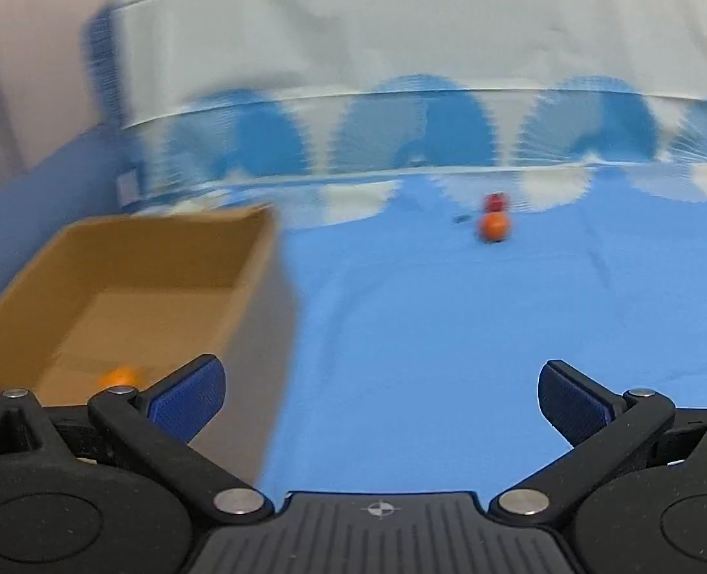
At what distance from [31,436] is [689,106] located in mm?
941

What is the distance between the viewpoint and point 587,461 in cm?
6.6

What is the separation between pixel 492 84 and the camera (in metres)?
0.698

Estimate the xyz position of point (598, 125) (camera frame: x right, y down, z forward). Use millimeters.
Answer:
(409, -265, 702)

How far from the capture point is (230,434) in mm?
330

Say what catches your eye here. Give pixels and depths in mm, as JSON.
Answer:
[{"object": "box", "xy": [252, 280], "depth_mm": 391}]

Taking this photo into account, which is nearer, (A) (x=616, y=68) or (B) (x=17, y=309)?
(B) (x=17, y=309)

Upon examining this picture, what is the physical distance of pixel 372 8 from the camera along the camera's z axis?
0.661 meters

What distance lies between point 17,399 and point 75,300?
52.9 centimetres

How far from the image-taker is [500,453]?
368mm

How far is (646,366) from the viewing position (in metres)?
0.400

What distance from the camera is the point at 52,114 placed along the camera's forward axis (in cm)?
96.1

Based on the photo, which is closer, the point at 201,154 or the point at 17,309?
the point at 17,309

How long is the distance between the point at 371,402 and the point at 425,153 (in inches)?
18.34

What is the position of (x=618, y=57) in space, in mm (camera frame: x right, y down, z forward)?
(438, -375, 648)

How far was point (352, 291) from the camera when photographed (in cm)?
56.9

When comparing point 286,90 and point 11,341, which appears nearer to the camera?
point 11,341

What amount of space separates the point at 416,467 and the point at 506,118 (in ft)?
1.893
